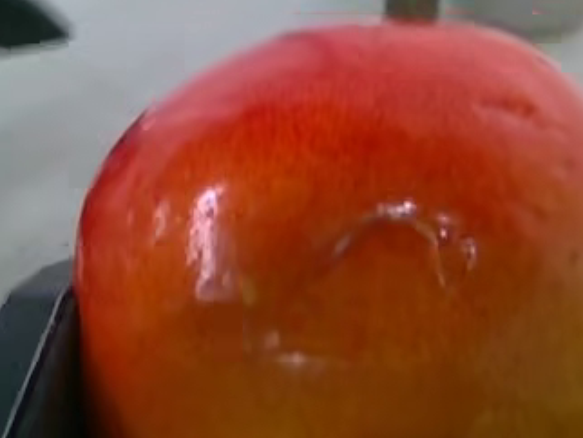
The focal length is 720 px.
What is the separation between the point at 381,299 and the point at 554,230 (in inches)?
0.65

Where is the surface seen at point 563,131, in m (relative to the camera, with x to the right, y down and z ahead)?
(0.026, -0.008, 0.071)

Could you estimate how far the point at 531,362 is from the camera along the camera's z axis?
0.063 meters

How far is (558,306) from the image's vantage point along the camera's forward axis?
6.3 cm

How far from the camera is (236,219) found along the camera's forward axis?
0.064m

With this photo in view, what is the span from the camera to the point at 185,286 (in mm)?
65

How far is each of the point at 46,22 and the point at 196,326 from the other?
214 mm

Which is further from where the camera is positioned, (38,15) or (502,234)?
(38,15)

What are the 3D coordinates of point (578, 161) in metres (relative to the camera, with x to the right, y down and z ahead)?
(0.027, -0.005, 0.069)

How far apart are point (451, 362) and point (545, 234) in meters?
0.014

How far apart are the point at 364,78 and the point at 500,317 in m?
0.026

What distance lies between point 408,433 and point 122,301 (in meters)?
0.029

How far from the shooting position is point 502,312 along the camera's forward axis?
0.062 m

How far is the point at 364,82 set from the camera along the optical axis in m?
0.070

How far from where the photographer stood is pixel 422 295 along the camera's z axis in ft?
0.204

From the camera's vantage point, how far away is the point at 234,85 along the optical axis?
7.2 centimetres

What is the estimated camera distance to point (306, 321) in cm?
6.2

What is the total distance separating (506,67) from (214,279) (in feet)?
0.119

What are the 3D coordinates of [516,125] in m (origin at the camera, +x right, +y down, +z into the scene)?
(0.021, -0.009, 0.069)

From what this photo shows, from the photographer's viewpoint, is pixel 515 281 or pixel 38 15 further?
pixel 38 15

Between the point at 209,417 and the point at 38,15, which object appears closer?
the point at 209,417
